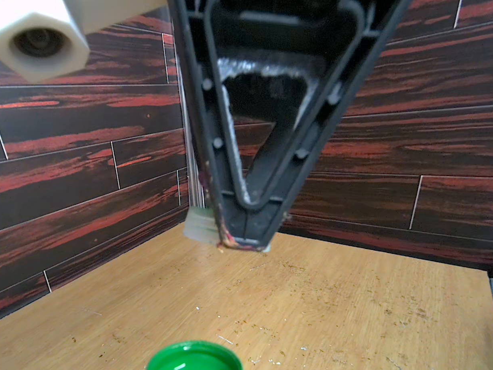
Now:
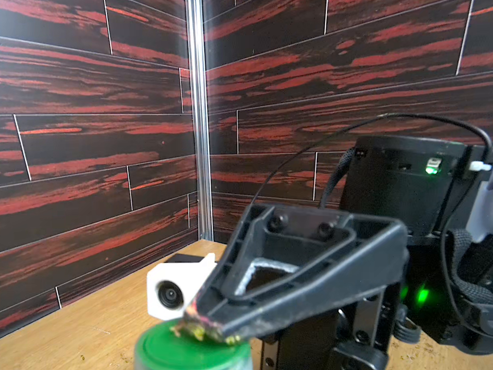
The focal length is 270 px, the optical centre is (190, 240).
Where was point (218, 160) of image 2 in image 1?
hidden
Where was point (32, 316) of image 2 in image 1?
[21, 301]
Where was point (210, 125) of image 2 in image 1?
hidden
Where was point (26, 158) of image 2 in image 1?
[0, 135]
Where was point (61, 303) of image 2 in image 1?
[51, 287]
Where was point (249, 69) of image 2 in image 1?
hidden
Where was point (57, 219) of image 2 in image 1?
[40, 200]
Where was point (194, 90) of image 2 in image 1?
hidden
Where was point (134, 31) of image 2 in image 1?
out of view
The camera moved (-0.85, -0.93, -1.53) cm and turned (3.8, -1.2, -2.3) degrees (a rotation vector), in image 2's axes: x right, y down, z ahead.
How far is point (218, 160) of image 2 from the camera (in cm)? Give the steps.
Same point in image 1: hidden, so can't triangulate
Depth by eye: about 84.9 cm
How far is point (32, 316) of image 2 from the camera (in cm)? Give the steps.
Same point in image 1: (21, 301)
Lens distortion: small
Without the rotation = (21, 301) rotated by (-3.8, 1.2, 2.3) degrees = (23, 312)
Shift in x = 23 - 32 = -9 px, too small to triangulate
Depth by eye: about 57.5 cm
